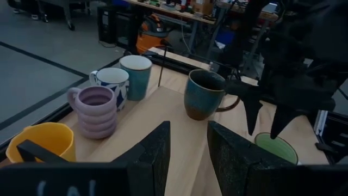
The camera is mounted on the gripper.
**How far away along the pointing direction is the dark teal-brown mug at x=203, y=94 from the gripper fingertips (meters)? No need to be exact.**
0.30 m

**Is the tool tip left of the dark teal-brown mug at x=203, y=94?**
yep

